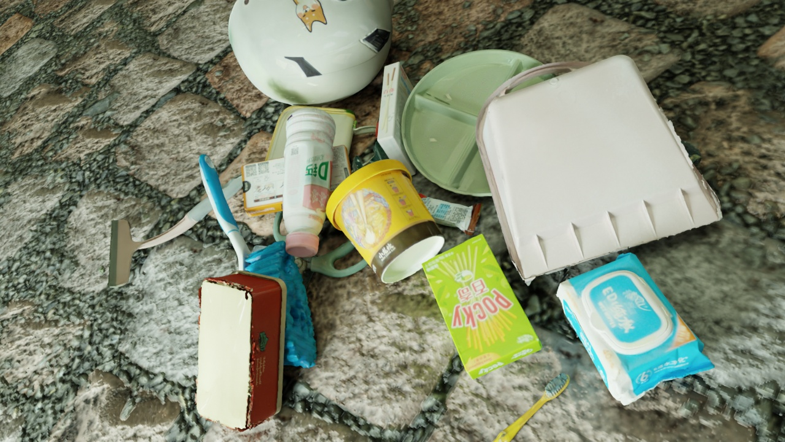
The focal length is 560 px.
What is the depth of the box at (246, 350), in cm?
64.8
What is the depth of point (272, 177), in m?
0.78
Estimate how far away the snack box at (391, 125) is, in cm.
82.8
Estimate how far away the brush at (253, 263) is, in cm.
72.6
